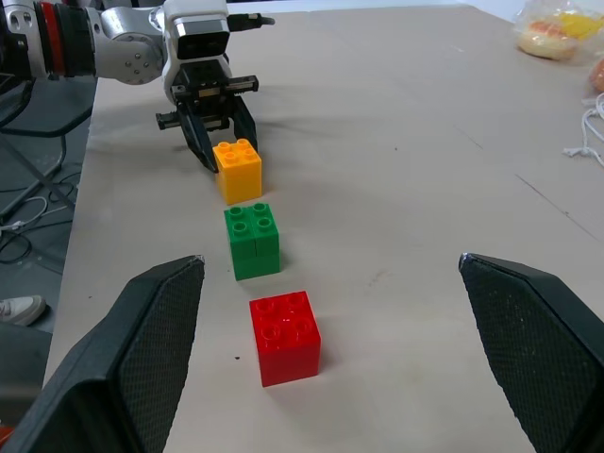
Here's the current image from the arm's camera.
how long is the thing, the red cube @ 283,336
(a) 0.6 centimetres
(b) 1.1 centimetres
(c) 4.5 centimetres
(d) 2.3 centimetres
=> c
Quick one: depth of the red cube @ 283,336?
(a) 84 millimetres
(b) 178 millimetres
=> b
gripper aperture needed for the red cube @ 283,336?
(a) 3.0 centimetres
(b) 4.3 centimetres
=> a
